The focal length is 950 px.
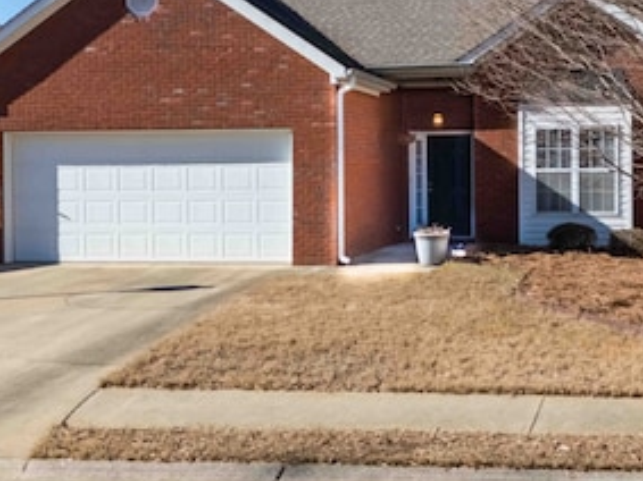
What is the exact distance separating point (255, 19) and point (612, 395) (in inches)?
384

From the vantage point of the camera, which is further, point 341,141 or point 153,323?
point 341,141

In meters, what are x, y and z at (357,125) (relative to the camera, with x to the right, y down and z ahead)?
(0.62, -1.95, 16.04)

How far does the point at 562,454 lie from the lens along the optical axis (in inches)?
256

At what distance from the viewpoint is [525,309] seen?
11.2 m

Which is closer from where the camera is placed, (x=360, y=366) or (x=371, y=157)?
(x=360, y=366)

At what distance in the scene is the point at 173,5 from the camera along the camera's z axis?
15917 mm

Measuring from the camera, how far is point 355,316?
1120 centimetres

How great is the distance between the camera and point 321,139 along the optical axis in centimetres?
1532

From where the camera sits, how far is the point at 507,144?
54.6ft

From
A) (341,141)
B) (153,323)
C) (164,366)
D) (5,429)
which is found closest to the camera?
(5,429)

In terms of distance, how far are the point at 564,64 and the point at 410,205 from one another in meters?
5.42

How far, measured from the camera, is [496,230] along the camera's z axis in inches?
661

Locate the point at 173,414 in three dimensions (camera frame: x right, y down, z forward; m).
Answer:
(-1.19, 1.42, 8.11)

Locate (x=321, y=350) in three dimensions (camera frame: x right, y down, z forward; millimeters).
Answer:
(16, 1106, 9734)

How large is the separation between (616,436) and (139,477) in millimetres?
3391

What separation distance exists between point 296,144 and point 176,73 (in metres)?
2.40

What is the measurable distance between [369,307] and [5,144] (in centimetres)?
835

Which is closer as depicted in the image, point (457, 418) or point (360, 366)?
point (457, 418)

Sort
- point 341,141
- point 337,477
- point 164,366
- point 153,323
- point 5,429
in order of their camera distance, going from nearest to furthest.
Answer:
point 337,477, point 5,429, point 164,366, point 153,323, point 341,141

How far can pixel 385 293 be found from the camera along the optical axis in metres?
12.6

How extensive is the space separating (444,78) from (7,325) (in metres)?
8.78

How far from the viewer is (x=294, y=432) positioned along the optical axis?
24.2ft
